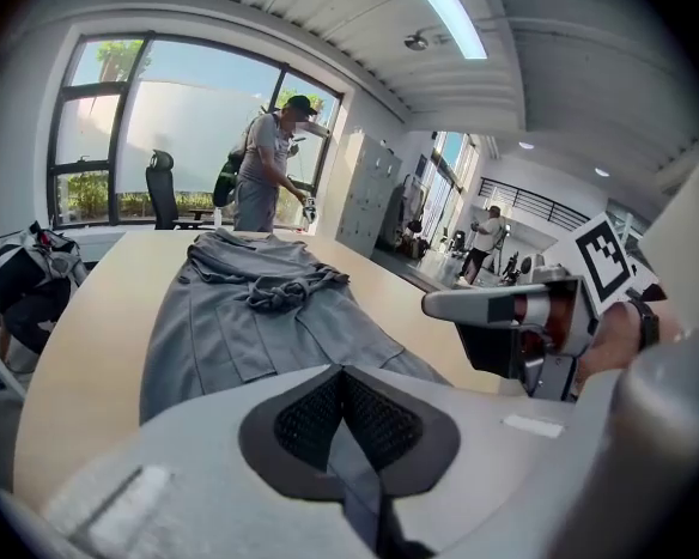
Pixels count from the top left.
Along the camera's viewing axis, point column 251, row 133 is 39 in out.
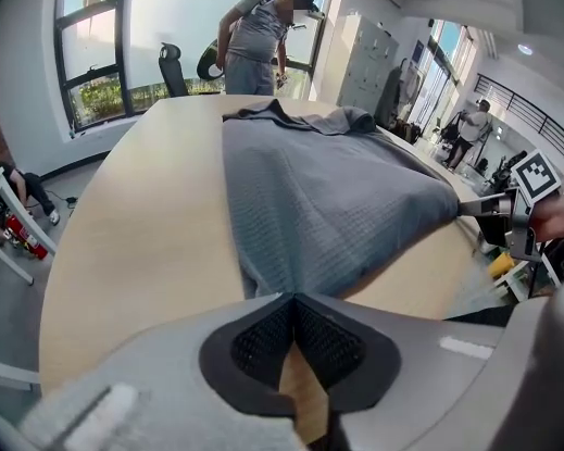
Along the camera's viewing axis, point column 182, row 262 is 5 in out.
